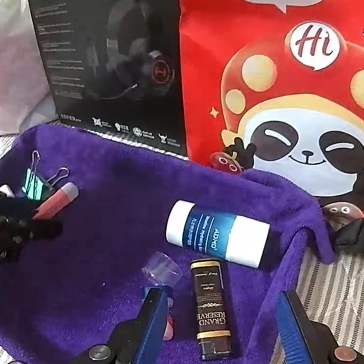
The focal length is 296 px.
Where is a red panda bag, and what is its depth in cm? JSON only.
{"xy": [336, 63], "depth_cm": 16.3}
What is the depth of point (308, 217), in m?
0.217
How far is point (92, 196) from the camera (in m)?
0.272
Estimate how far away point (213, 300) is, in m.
0.207
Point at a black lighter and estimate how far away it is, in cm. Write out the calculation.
Location: (212, 310)
Endpoints: (196, 311), (226, 307)
Size in pixels = sqrt((226 - 196)**2 + (311 - 307)**2) = 30 px
Physical size ~ 2.1 cm
Distance from the camera = focal length * physical size / size in pixels = 296 * 2.1 / 30 = 20.7 cm
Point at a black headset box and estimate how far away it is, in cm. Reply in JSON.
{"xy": [106, 54], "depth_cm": 24.3}
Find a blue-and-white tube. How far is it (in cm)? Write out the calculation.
Location: (219, 234)
Endpoints: (167, 220), (265, 247)
Size in pixels = sqrt((265 - 167)**2 + (247 - 220)**2) = 102 px
Physical size ~ 7.5 cm
Distance from the camera = focal length * physical size / size in pixels = 296 * 7.5 / 102 = 21.8 cm
